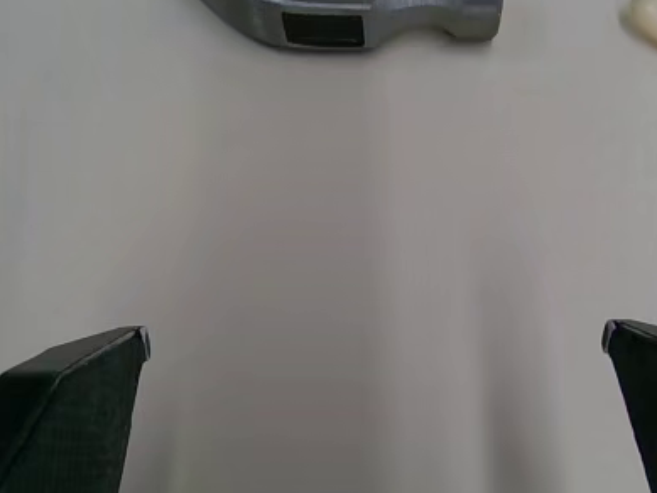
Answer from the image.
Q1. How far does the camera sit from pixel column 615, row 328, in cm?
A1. approx. 9.9 cm

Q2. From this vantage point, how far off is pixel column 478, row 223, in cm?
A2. approx. 17.2 cm

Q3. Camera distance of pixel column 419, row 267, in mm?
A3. approx. 168 mm

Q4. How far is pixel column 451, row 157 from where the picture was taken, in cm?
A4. approx. 18.2 cm

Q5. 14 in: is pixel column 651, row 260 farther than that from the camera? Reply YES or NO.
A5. NO

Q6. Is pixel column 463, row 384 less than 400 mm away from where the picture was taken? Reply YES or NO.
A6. YES

